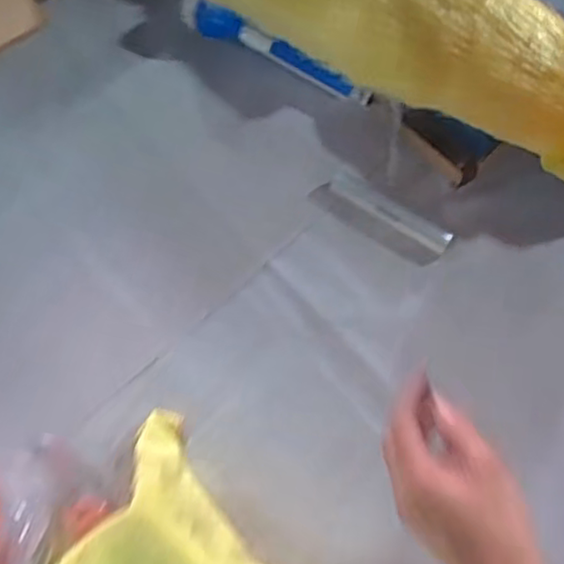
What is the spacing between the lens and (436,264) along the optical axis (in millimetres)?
615

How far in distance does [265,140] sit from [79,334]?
10.14 inches

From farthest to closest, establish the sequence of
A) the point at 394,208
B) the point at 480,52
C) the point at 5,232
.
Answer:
the point at 5,232, the point at 394,208, the point at 480,52

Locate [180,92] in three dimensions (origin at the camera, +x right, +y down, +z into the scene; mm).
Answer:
(-110, -215, 726)

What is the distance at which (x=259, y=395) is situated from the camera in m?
0.600

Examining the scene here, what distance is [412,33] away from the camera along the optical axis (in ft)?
0.842

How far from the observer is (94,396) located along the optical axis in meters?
0.638

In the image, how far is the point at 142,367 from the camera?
2.088ft

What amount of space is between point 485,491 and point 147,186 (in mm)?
467

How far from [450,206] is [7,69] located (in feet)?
1.660

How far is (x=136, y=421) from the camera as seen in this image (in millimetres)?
622

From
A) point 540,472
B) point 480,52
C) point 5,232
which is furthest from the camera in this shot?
point 5,232

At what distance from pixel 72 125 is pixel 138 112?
0.069m

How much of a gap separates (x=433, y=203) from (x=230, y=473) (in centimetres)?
31.3

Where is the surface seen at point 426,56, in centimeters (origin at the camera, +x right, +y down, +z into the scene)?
(6.3, -9.8, 26.1)

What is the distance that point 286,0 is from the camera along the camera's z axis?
0.266 m

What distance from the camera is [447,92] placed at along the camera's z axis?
275mm

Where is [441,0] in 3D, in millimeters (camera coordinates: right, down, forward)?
(67, -119, 250)

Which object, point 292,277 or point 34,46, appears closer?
point 292,277

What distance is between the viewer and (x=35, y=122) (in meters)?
0.720

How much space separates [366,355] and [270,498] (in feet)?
0.458

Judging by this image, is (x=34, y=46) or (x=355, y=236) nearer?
(x=355, y=236)
